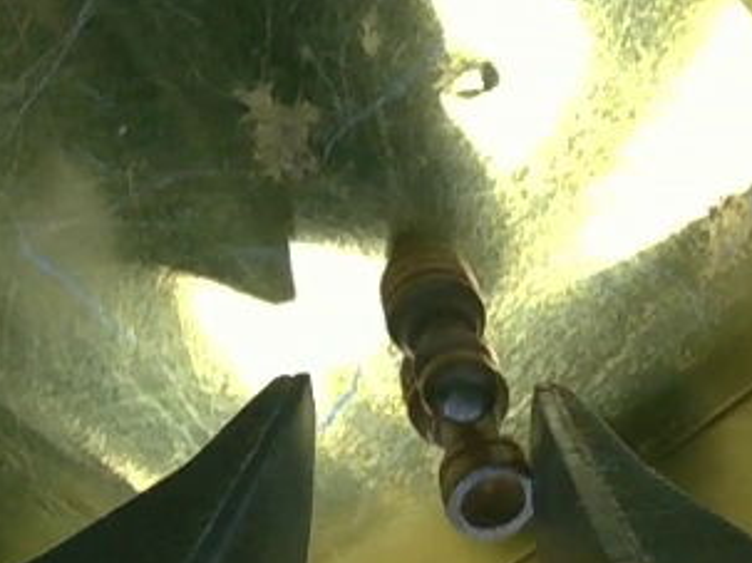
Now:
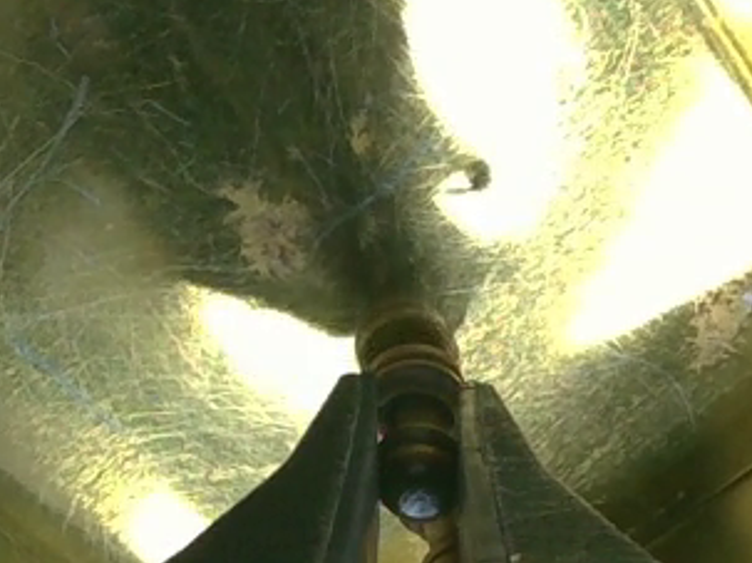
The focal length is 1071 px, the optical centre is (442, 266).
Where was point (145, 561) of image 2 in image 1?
[126, 484]
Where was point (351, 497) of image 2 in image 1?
on the gripper
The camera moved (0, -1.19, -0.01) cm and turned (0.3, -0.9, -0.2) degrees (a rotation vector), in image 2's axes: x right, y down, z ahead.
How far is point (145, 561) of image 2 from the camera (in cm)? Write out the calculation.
In image 1: (126, 484)
Lens distortion: small
Corrected for the turn = (126, 484) rotated by (-0.3, 0.9, 0.2) degrees = (143, 488)
Parallax in y = 488 - 561 = -73 px
Pixels from centre = 488 - 266 = 222 px
Depth = (focal length × move down - pixels from centre × move ahead) / parallax = (1071 × (-1.19) - 222 × (-0.01)) / (-73) = (-1274.49 - (-2.22)) / (-73) = -1272.27 / (-73) = 17.4 cm
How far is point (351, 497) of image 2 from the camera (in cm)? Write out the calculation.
In image 1: it moves with the camera, so can't triangulate
Depth by eye ≈ 10.0 cm
